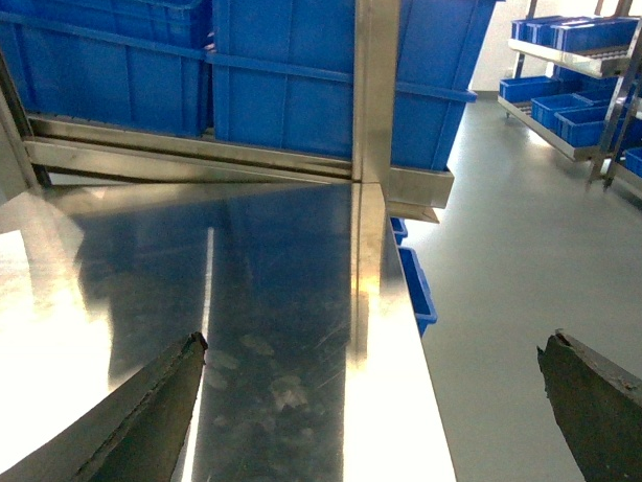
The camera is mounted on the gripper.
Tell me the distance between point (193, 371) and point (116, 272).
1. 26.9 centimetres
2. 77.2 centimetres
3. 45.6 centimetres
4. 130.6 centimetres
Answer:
3
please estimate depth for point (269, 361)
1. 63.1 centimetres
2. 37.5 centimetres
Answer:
2
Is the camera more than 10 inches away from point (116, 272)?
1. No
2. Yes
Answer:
2
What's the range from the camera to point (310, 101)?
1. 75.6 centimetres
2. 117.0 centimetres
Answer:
1
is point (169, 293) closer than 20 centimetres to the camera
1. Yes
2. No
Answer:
2
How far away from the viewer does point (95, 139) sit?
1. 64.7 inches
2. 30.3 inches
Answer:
2
